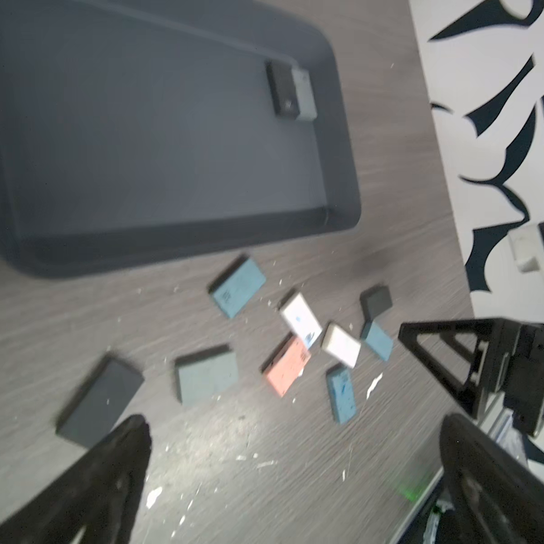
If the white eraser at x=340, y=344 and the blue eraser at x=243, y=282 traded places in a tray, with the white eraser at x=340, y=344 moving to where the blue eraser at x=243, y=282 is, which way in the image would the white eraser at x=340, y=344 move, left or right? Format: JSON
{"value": "left"}
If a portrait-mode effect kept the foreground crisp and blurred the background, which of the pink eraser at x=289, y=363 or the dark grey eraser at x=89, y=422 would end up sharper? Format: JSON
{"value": "the dark grey eraser"}
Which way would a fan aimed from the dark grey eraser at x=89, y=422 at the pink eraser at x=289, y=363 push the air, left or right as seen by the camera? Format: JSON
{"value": "right"}
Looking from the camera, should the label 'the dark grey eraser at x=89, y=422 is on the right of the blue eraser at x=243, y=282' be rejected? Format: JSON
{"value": "yes"}
